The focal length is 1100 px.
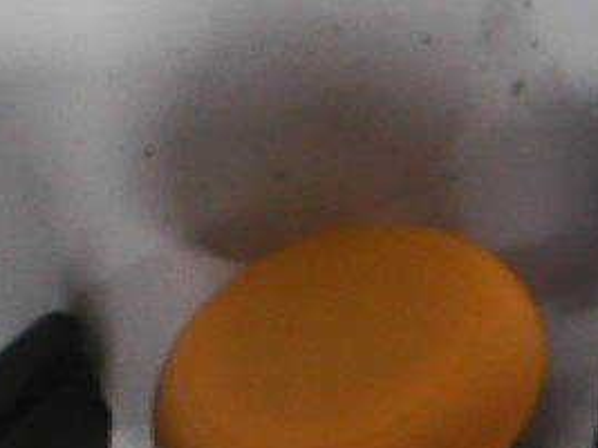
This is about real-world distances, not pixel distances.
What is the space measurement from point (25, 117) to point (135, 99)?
0.036ft

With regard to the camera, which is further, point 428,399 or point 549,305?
point 549,305

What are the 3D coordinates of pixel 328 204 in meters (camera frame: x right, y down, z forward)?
(0.003, -0.002, 0.120)

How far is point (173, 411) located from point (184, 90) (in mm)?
32

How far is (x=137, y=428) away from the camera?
133mm

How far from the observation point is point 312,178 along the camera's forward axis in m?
0.12

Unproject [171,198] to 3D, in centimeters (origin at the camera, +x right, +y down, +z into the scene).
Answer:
(-1.3, -0.3, 11.8)

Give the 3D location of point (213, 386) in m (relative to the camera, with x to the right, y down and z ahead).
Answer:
(-0.008, 0.015, 0.107)

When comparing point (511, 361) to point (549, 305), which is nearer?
point (511, 361)

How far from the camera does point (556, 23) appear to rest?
111mm

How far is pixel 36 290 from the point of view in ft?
0.40

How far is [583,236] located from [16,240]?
0.06m

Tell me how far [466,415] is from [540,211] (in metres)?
0.03

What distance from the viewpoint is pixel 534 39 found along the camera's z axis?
11.1cm

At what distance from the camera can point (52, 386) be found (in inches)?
4.30

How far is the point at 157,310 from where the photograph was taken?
125mm

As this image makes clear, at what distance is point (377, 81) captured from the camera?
0.11 m

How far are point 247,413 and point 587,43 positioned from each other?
5.1 cm

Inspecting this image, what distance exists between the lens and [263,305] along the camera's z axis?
0.369 ft

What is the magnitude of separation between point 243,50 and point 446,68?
0.069ft
